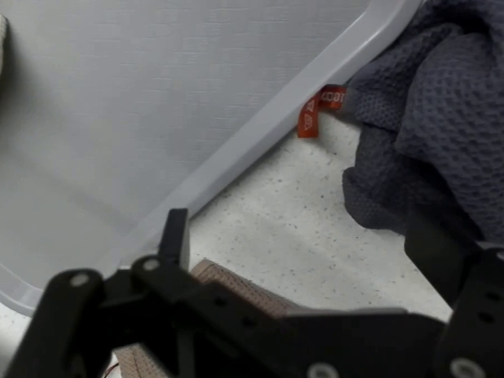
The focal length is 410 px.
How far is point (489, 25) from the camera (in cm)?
17.4
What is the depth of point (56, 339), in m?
0.09
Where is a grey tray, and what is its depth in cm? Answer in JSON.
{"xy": [162, 76], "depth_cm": 26.5}
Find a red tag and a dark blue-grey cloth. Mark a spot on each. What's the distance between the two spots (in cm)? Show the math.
Red tag: at (327, 100), depth ≈ 23.7 cm
Dark blue-grey cloth: at (465, 89), depth ≈ 17.3 cm
Offset across the image ≈ 4.3 cm
Depth offset = 23.7 − 17.3 = 6.4 cm
Total distance = √(offset across the image² + depth offset²) = √(4.3² + 6.4²) = 7.7 cm
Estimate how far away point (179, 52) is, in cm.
25.7
